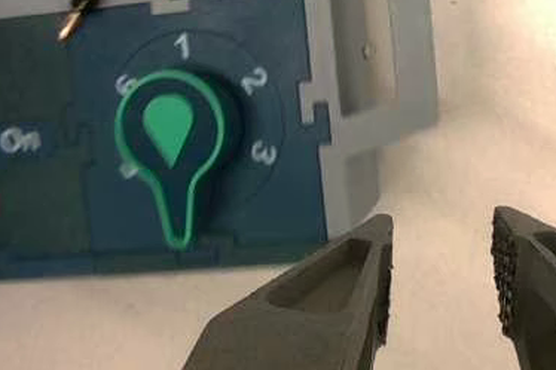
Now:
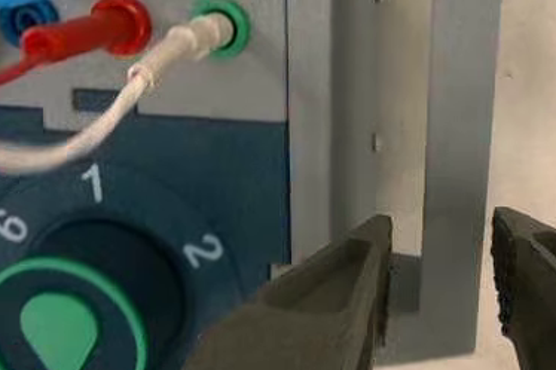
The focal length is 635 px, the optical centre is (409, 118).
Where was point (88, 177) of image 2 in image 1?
[179, 43]
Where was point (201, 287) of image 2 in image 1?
[254, 107]
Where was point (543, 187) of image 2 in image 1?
[493, 82]
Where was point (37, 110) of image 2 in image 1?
[147, 4]
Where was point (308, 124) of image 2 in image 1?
out of view
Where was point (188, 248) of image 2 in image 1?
[244, 81]
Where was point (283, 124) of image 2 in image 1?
out of view
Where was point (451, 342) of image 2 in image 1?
[421, 119]
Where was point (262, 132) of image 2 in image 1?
out of view
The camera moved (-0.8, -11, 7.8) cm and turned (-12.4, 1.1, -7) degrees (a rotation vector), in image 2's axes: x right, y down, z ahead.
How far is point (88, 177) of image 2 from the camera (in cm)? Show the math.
Match in image 1: (179, 43)
Lens distortion: small
Corrected for the turn = (179, 43) rotated by (12.4, -1.1, 7) degrees = (172, -134)
Parallax in y = -134 − 177 = -311 px
Pixels from centre = -134 − 118 = -252 px
Depth = (focal length × move down − pixels from centre × move ahead) ÷ parallax = (635 × (-11) − (-252) × 7.8) ÷ (-311) = (-6985 − (-1965.6)) ÷ (-311) = -5019.4 ÷ (-311) = 16.1 cm
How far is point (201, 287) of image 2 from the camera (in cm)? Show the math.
Match in image 1: (254, 107)
Lens distortion: small
Corrected for the turn = (254, 107) rotated by (12.4, -1.1, 7) degrees = (247, -54)
Parallax in y = -54 − 287 = -341 px
Pixels from centre = -54 − 118 = -172 px
Depth = (focal length × move down − pixels from centre × move ahead) ÷ parallax = (635 × (-11) − (-172) × 7.8) ÷ (-341) = (-6985 − (-1341.6)) ÷ (-341) = -5643.4 ÷ (-341) = 16.5 cm
